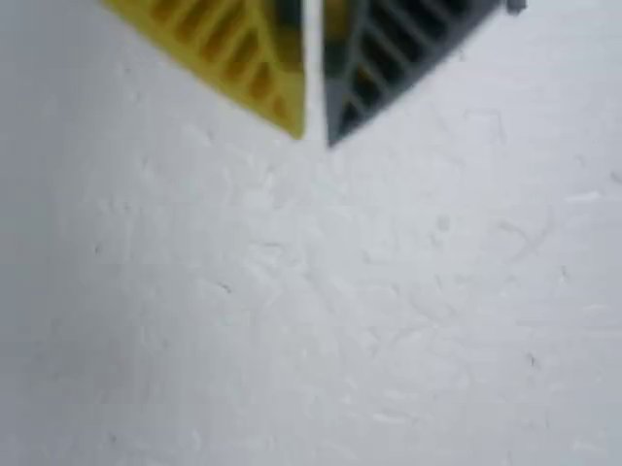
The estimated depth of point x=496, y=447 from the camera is 26.3 centimeters.
